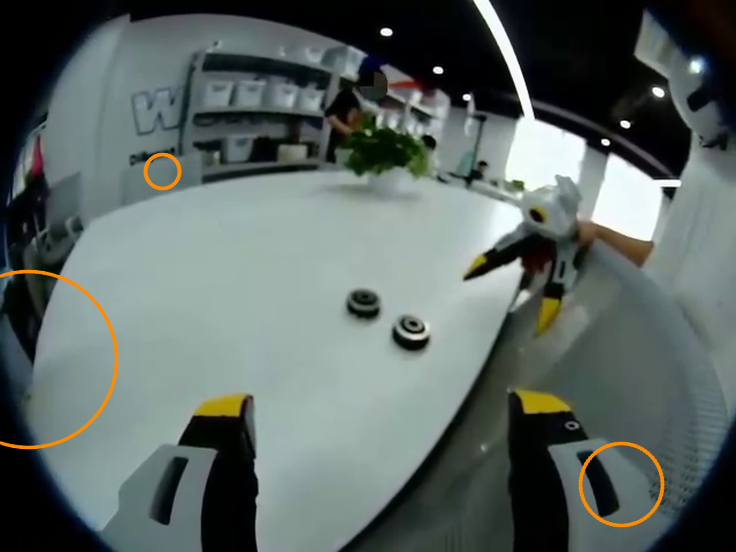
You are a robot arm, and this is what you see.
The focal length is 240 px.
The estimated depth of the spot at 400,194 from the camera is one hundred centimetres.
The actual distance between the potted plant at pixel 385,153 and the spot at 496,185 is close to three hundred sixty-five centimetres.
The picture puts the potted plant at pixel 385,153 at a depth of eighty centimetres.
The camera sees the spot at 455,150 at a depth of four hundred fifty-one centimetres.
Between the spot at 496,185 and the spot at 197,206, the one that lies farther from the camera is the spot at 496,185.
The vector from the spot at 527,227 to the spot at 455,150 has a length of five hundred twenty-seven centimetres.
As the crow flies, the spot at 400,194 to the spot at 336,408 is ninety-five centimetres.
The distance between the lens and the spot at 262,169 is two hundred thirty-five centimetres.
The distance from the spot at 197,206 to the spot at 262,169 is two hundred eighteen centimetres.
